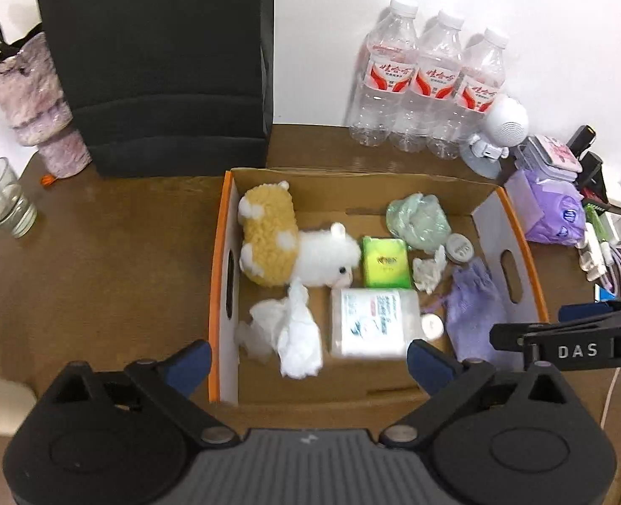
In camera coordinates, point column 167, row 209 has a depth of 365mm.
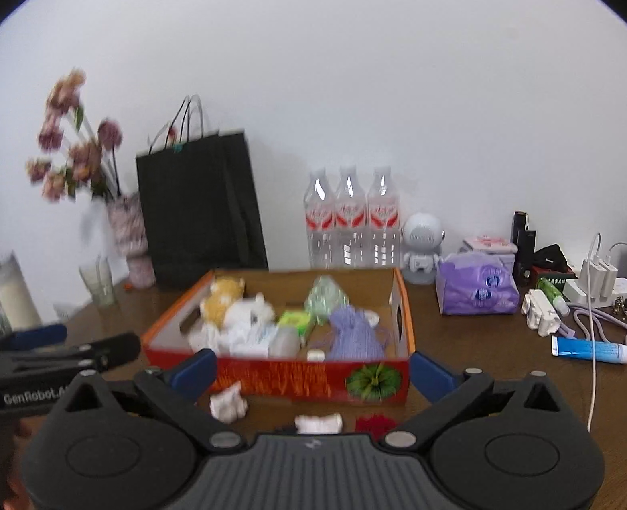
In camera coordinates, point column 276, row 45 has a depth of 517mm.
